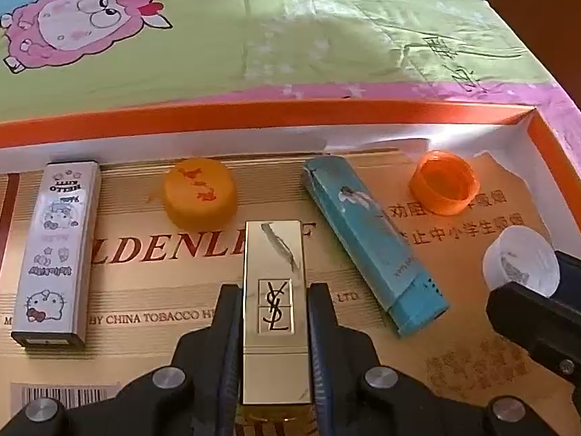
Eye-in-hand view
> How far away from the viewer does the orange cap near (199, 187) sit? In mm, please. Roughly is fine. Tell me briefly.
160 mm from the camera.
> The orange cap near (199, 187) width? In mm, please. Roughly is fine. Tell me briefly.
29 mm, roughly.
